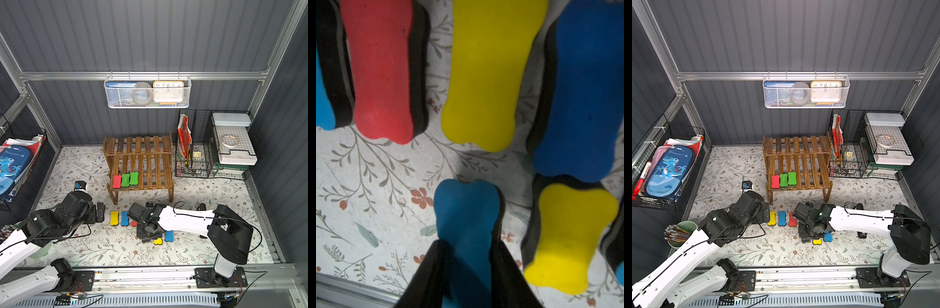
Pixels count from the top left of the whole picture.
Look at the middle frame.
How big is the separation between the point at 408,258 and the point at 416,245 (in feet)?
0.062

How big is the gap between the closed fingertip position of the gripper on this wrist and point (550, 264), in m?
0.049

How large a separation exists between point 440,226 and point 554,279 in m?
0.078

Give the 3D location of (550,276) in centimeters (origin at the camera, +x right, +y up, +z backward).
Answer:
(4.9, -7.0, -10.8)

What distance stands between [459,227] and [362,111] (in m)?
0.080

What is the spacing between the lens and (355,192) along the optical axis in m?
0.148

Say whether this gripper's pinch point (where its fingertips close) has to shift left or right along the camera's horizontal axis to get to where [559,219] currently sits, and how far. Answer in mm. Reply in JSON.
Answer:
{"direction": "right", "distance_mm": 48}

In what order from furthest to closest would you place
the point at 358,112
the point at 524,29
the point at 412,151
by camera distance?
the point at 412,151 → the point at 358,112 → the point at 524,29

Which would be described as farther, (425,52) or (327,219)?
(327,219)

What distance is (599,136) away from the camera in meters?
0.076

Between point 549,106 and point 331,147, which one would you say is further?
point 331,147

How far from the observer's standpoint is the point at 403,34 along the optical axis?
0.265 ft

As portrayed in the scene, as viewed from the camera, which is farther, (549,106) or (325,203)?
(325,203)

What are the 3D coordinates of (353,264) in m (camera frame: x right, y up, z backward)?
(-0.122, -0.108, -0.182)

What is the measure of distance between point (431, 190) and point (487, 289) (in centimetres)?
7.1

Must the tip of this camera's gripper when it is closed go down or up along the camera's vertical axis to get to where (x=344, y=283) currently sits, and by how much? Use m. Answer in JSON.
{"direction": "down", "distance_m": 0.089}

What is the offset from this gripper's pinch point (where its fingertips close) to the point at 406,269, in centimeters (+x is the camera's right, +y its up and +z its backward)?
(-6.1, -5.4, -7.0)

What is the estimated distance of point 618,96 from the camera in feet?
0.230

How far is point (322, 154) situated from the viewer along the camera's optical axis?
142 mm

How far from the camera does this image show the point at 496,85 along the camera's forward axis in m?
0.080

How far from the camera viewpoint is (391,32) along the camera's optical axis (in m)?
0.081

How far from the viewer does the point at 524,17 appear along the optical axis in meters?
0.069

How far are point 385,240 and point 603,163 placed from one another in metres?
0.175

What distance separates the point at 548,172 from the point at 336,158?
0.156 m

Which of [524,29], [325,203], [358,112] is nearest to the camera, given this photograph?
[524,29]

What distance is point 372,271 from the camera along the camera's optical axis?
179 mm

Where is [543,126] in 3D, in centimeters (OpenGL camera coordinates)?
(3.6, 1.2, -8.3)
